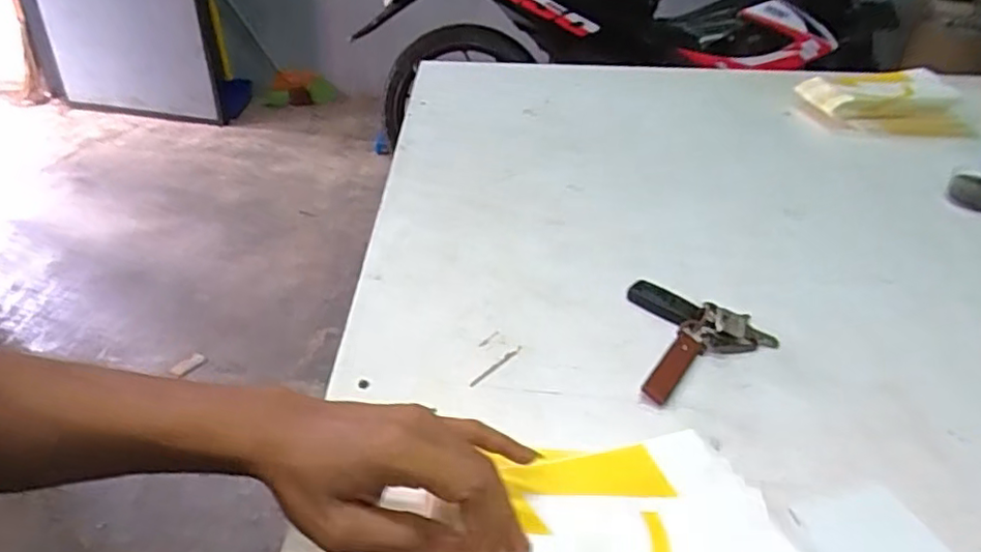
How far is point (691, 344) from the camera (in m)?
0.53
